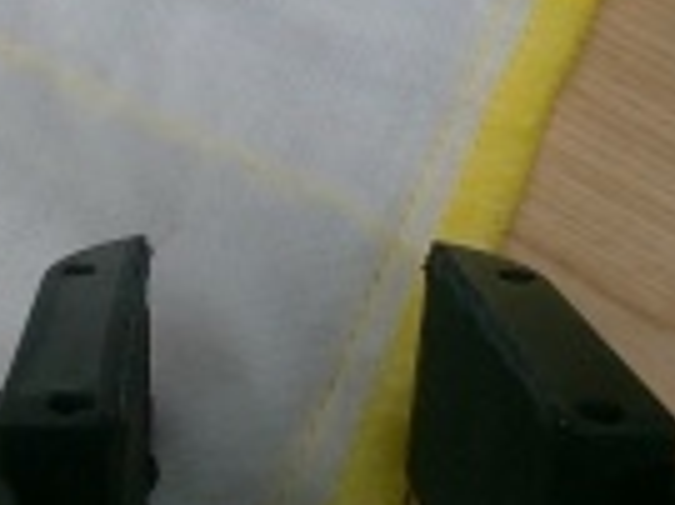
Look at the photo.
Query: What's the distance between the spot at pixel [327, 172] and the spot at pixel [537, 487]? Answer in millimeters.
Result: 64
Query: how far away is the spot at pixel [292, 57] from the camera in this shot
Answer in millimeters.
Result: 137
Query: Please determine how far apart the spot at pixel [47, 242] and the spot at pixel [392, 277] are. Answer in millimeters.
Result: 39
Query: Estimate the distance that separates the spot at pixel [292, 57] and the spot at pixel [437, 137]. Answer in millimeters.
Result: 21
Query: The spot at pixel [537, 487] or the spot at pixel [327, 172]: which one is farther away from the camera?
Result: spot at pixel [327, 172]
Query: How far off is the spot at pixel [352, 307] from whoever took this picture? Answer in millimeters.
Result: 122
